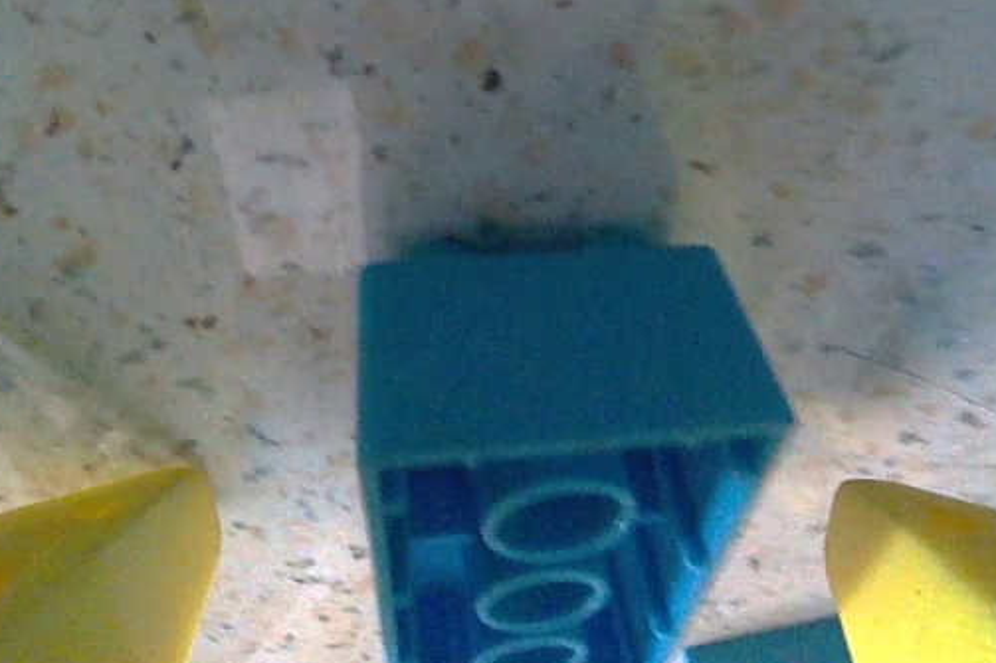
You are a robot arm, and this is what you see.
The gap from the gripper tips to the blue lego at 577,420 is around 0.043 m.
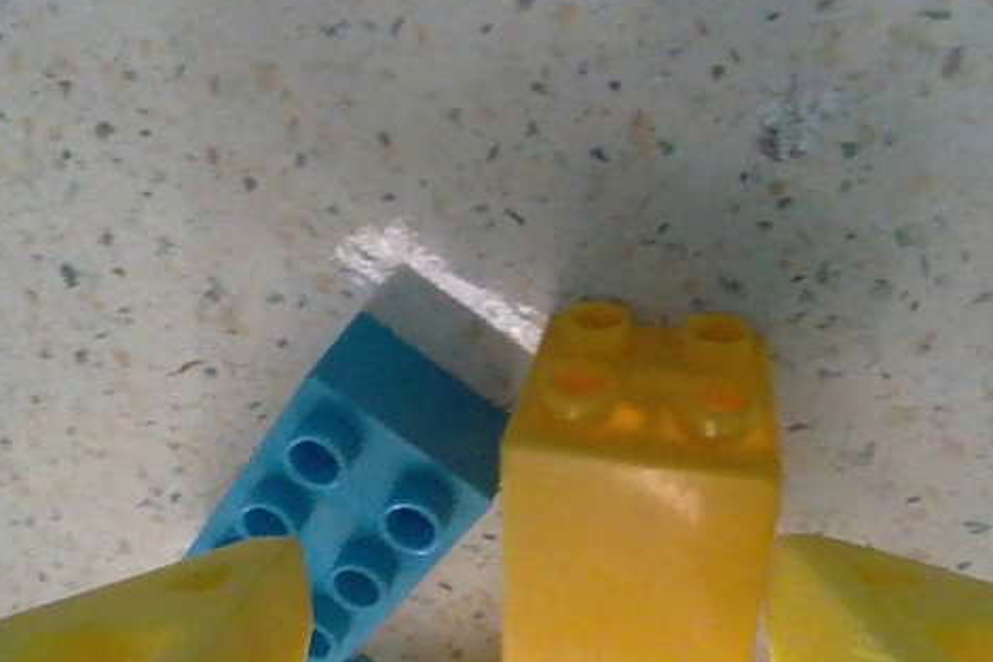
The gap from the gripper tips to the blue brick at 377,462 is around 0.033 m.
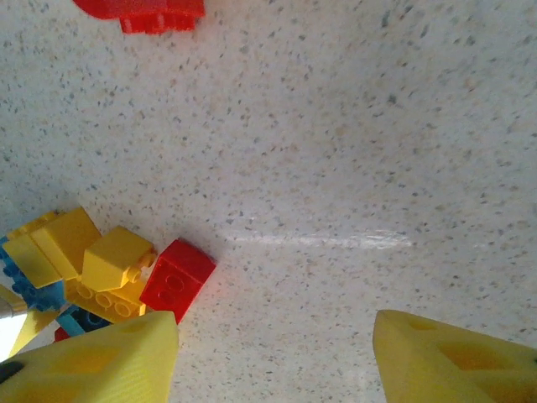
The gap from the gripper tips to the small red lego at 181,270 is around 0.115 m.
